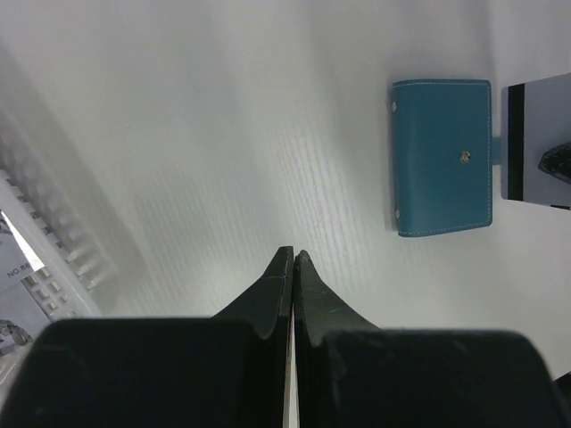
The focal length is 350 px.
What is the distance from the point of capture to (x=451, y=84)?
0.755ft

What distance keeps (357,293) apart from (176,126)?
0.165 metres

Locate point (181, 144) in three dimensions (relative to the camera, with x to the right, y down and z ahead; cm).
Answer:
(-6.4, -4.1, 20.4)

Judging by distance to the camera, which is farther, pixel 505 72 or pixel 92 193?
pixel 505 72

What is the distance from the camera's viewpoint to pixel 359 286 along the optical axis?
25.1cm

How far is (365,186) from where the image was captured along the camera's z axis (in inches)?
9.48

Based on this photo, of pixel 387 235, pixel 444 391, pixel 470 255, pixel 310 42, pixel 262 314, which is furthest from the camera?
pixel 470 255

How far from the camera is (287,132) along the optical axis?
22.0 centimetres

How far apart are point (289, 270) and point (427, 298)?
7.61 inches

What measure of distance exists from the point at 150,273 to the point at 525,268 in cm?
29.9

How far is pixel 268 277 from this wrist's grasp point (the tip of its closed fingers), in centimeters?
4.1

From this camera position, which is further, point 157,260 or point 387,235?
point 387,235

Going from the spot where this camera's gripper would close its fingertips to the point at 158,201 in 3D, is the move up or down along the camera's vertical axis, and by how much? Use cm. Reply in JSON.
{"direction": "up", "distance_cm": 2.7}

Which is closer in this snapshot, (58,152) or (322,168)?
(58,152)

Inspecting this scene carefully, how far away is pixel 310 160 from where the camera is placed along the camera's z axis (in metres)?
0.227

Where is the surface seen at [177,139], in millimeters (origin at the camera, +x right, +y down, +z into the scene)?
(-66, -44, 203)

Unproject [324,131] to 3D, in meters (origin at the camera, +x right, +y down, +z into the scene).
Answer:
(0.022, -0.054, 0.227)

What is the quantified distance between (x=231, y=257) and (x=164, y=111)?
0.313ft

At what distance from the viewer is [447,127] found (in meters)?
0.233

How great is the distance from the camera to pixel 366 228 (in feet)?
0.806

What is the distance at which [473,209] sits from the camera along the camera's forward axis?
247mm

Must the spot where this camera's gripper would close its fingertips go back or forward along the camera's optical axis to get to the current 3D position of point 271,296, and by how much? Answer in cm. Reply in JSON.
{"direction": "back", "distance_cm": 5.6}

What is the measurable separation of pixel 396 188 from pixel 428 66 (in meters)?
0.089

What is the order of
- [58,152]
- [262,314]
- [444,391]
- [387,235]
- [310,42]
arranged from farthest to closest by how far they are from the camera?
1. [387,235]
2. [310,42]
3. [58,152]
4. [262,314]
5. [444,391]

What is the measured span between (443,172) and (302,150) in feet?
0.322

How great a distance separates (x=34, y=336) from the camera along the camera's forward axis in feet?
0.639

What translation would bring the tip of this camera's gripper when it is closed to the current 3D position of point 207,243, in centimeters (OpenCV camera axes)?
(-5.2, -0.1, 6.7)
